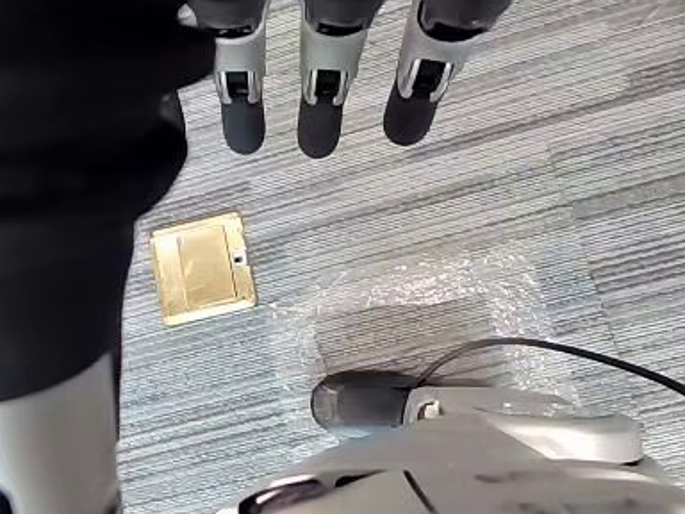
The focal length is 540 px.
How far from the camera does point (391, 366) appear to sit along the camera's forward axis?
587 mm

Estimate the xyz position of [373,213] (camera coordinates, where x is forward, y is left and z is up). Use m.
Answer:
(0.594, -0.034, 0.049)

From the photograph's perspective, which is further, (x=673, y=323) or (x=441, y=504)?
(x=673, y=323)

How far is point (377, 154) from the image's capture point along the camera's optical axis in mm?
597

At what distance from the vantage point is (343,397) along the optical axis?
56.1 cm

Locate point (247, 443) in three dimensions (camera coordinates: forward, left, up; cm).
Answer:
(59.3, 10.4, -20.0)

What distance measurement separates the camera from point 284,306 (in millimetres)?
597

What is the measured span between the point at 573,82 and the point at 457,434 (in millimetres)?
516

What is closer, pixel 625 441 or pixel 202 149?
pixel 625 441

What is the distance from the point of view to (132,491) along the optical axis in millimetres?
600

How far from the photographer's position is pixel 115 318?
69 millimetres

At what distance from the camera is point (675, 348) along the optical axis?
57.8 cm

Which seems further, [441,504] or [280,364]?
[280,364]

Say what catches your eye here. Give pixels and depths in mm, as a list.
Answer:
- brass floor plate (202,268): 604 mm

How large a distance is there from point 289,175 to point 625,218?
1.170ft

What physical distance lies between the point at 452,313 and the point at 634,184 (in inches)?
9.11

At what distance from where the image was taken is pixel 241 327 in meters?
0.600

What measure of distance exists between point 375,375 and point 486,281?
0.503 ft
